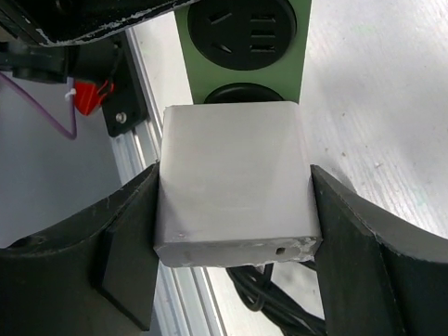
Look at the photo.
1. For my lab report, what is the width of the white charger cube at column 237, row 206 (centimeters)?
About 5.2 centimeters.
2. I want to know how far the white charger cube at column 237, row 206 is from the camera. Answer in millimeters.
About 118 millimeters.
